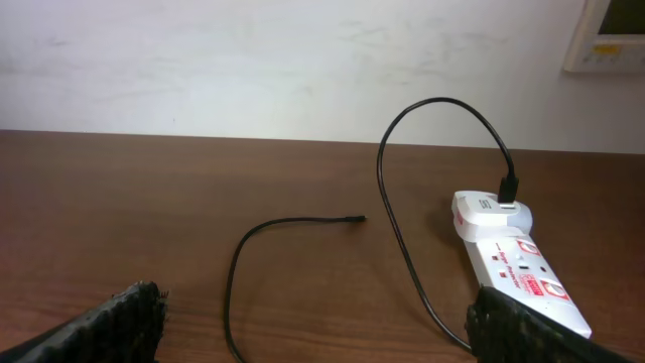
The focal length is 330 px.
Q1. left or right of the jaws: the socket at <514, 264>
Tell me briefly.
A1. right

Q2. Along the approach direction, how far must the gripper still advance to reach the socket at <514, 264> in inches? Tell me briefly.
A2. Approx. 7.2 in.

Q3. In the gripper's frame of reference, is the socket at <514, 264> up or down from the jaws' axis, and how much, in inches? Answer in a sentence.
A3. Go 5.3 in down.

